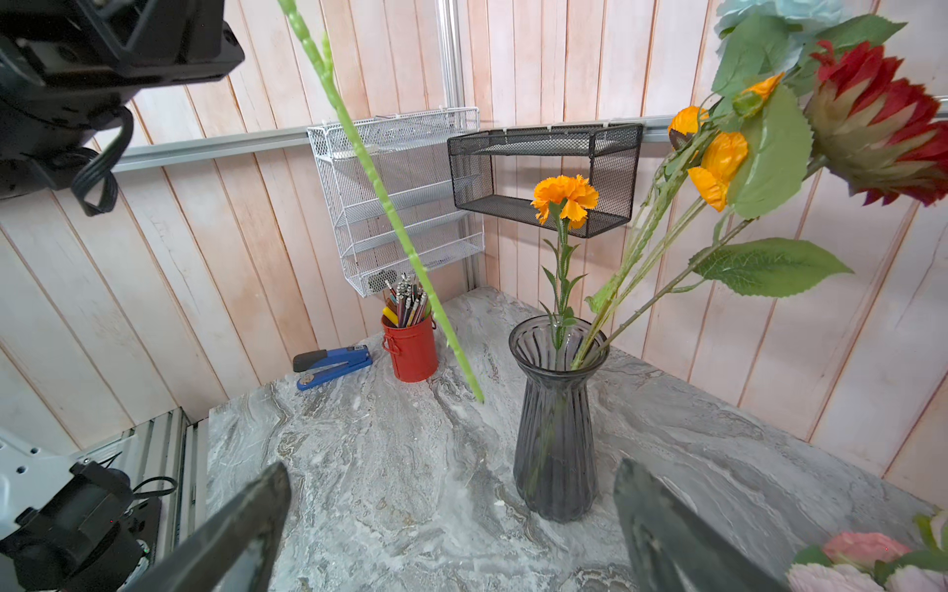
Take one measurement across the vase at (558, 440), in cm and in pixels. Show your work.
Real span ≈ 19.5 cm
Edge pixels: (558, 349), (558, 521)
Span in pixels = 521 − 349 = 172 px
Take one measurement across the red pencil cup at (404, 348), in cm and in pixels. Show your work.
Real span ≈ 9.2 cm
Edge pixels: (386, 350), (434, 345)
Span in pixels = √((434 − 386)² + (350 − 345)²) = 48 px
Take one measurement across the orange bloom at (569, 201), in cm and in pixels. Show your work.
Real span ≈ 7.3 cm
Edge pixels: (534, 196), (596, 205)
Span in pixels = √((596 − 534)² + (205 − 196)²) = 63 px
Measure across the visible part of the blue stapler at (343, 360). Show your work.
Real span ≈ 14.3 cm
Edge pixels: (301, 372), (369, 354)
Span in pixels = √((369 − 301)² + (372 − 354)²) = 70 px
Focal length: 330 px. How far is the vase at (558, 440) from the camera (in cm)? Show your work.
Distance = focal length × real span ÷ span in pixels = 330 × 19.5 ÷ 172 = 37.4 cm
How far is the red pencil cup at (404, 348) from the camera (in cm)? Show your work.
Distance = focal length × real span ÷ span in pixels = 330 × 9.2 ÷ 48 = 63.2 cm
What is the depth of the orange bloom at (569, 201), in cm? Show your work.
Distance = focal length × real span ÷ span in pixels = 330 × 7.3 ÷ 63 = 38.2 cm
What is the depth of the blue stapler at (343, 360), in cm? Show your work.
Distance = focal length × real span ÷ span in pixels = 330 × 14.3 ÷ 70 = 67.4 cm
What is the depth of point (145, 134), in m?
0.529
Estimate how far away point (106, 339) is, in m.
0.582
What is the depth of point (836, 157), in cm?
23.1
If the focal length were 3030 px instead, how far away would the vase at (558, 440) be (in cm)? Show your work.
Distance = focal length × real span ÷ span in pixels = 3030 × 19.5 ÷ 172 = 343.5 cm
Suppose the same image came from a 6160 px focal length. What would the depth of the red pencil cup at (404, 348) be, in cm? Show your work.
Distance = focal length × real span ÷ span in pixels = 6160 × 9.2 ÷ 48 = 1180.7 cm
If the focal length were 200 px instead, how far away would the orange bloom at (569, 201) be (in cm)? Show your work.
Distance = focal length × real span ÷ span in pixels = 200 × 7.3 ÷ 63 = 23.2 cm
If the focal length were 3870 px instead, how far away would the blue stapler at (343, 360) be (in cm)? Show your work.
Distance = focal length × real span ÷ span in pixels = 3870 × 14.3 ÷ 70 = 790.6 cm
